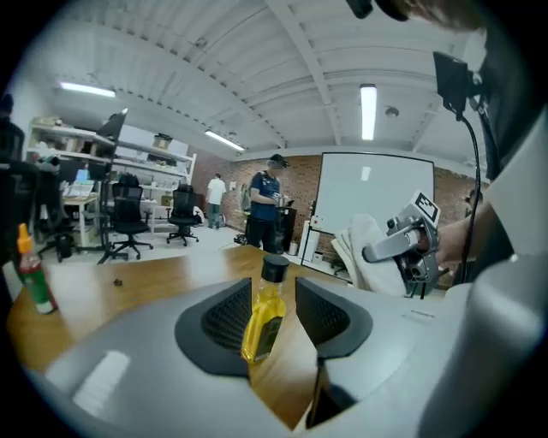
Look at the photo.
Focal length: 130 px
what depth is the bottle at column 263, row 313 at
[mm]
147 millimeters
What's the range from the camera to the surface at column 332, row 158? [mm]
1304 millimeters
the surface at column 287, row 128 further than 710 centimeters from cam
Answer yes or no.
No
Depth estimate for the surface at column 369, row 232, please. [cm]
19.1 centimeters
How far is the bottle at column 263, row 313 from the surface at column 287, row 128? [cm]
360.1 centimeters
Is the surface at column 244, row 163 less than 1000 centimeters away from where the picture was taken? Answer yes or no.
Yes
